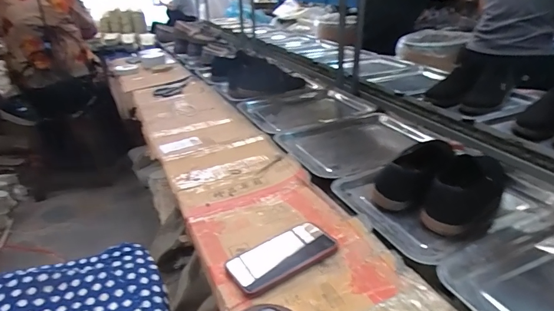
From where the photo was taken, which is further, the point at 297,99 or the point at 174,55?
the point at 174,55

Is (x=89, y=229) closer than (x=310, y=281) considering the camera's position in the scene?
No

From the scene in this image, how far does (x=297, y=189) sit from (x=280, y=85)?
30.97 inches

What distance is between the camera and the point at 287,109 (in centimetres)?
131.8

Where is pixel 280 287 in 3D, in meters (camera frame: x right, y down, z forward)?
(0.005, 0.185, 0.529)

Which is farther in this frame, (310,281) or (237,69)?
(237,69)

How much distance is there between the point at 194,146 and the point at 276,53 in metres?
1.418

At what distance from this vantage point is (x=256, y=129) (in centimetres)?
104.1

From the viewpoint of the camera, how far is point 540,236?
0.611 metres

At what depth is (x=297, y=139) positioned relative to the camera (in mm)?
1017

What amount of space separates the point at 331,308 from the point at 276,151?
0.476 metres

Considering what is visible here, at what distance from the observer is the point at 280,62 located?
2142 millimetres

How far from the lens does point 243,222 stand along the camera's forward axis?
679mm

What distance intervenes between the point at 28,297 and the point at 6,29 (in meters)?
1.596

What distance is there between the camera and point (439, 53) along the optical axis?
2.240 m

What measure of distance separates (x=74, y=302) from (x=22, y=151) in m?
2.250

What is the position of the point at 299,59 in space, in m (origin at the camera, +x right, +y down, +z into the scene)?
(0.122, -0.534, 2.101)

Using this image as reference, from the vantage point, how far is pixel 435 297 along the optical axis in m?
0.511

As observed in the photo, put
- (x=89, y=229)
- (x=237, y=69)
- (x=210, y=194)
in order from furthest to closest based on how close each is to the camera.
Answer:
(x=89, y=229), (x=237, y=69), (x=210, y=194)

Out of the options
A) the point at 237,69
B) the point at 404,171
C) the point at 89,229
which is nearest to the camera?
the point at 404,171

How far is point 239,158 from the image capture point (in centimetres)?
90.8

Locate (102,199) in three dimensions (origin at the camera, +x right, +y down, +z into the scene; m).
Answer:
(-0.930, 0.234, 2.018)

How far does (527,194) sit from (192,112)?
93.8 centimetres
